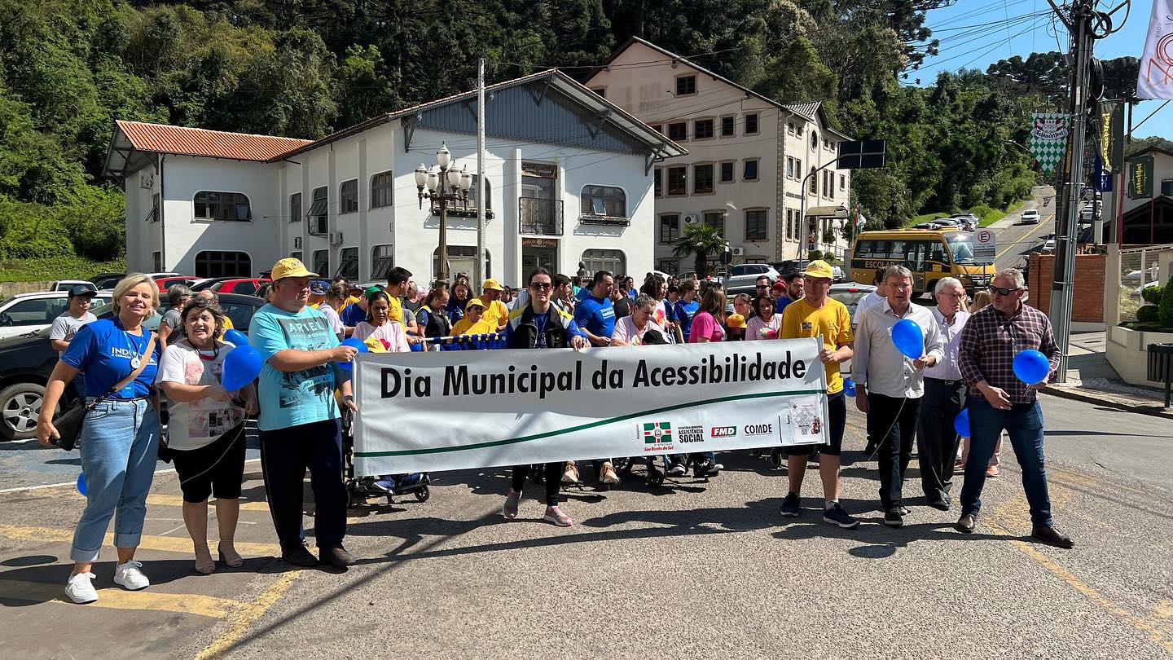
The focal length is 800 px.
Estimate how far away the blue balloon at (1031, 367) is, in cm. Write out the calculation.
Endpoints: (1012, 367), (1050, 367)
Real size ≈ 25.8 cm
Size in the image = 1050 - 1012 = 38 px
Distance from the camera = focal length · real size / size in the image = 800 · 25.8 / 38 = 543.2 cm
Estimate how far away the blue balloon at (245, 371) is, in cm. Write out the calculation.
Endpoints: (240, 345), (240, 390)
Real size ≈ 25.9 cm
Size in the image = 390 - 345 = 45 px
Distance from the camera = focal length · real size / size in the image = 800 · 25.9 / 45 = 460.4 cm
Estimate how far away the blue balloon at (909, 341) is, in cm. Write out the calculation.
Endpoints: (908, 319), (908, 358)
Real size ≈ 28.3 cm
Size in the image = 358 - 319 = 39 px
Distance from the camera = focal length · real size / size in the image = 800 · 28.3 / 39 = 580.5 cm
